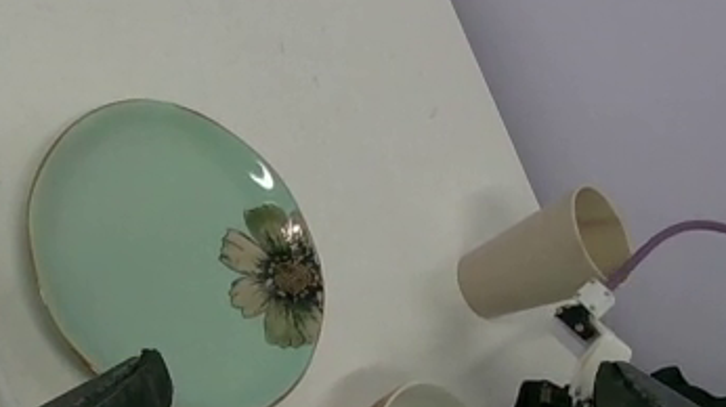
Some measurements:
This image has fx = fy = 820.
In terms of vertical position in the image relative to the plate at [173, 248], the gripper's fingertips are further down.
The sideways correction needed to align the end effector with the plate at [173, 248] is 14 cm to the left.
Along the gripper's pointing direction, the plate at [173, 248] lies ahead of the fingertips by 24 cm.
